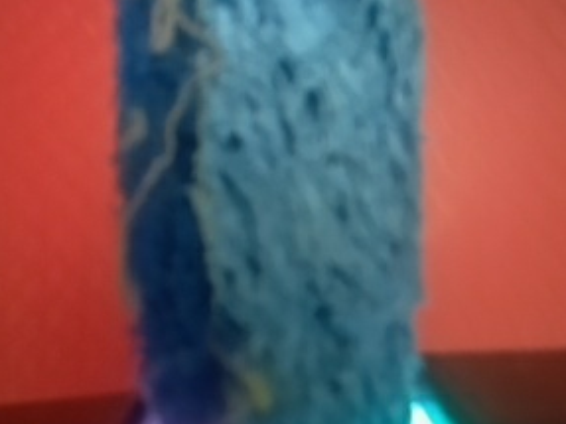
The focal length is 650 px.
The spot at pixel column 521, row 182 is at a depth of 18.4 cm.
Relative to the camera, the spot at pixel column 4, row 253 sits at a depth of 18.1 cm.
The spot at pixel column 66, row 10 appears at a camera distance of 18.0 cm.
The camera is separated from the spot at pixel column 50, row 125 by 18.1 cm.
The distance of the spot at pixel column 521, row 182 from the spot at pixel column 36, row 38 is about 14.2 cm.
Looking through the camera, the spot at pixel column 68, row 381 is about 18.3 cm away.
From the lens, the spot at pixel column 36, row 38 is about 18.0 cm away.
